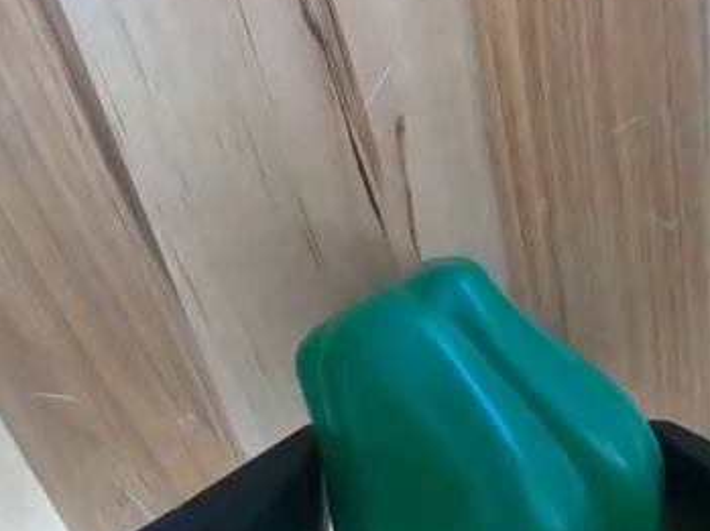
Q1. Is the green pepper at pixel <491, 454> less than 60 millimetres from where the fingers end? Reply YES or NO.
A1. YES

